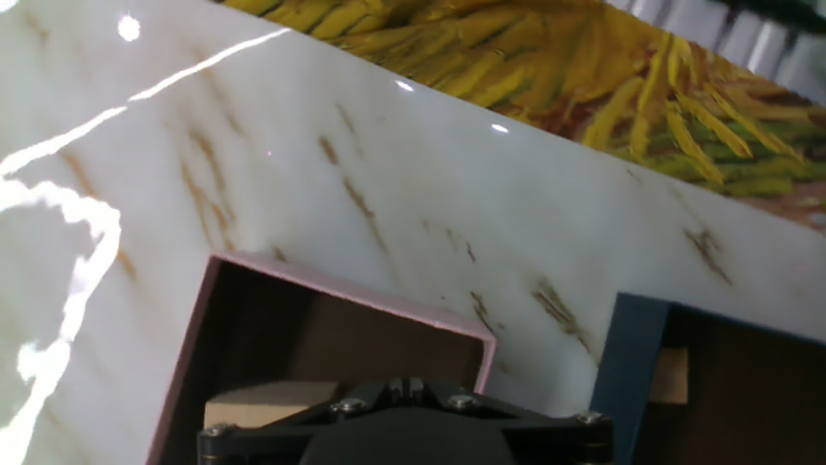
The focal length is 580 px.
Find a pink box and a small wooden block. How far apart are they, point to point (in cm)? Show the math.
Pink box: at (291, 324), depth ≈ 34.4 cm
Small wooden block: at (669, 386), depth ≈ 31.5 cm
Difference in the image plane ≈ 21.2 cm
Depth difference = 34.4 − 31.5 = 2.9 cm
Straight-line distance = √(difference in the image plane² + depth difference²) = √(21.2² + 2.9²) = 21.4 cm
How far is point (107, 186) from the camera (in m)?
0.350
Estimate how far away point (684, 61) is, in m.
0.354
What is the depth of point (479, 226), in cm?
35.1
